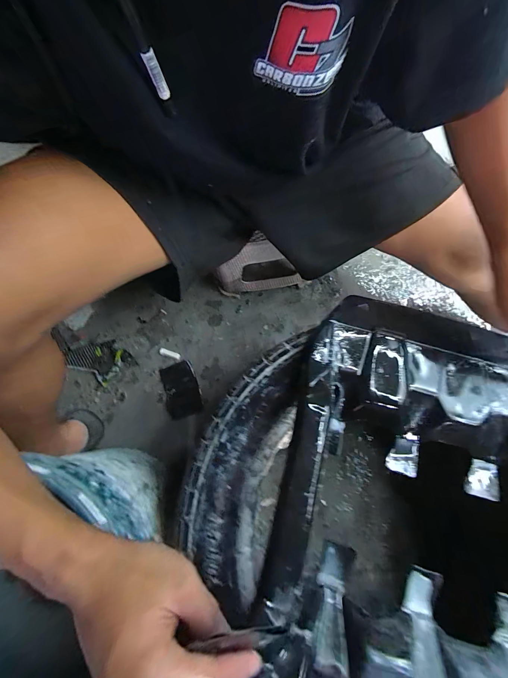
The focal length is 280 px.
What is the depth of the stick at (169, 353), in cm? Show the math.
Endpoints: (158, 350), (181, 359)
True span ≈ 5.3 cm
Span in pixels = sqrt((181 - 158)^2 + (359 - 350)^2) = 25 px
Distance = focal length * true span / span in pixels = 280 * 5.3 / 25 = 59.4 cm
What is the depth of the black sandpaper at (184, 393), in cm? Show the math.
Endpoints: (173, 363), (187, 417)
True span ≈ 11.9 cm
Span in pixels = sqrt((187 - 173)^2 + (417 - 363)^2) = 56 px
Distance = focal length * true span / span in pixels = 280 * 11.9 / 56 = 59.5 cm
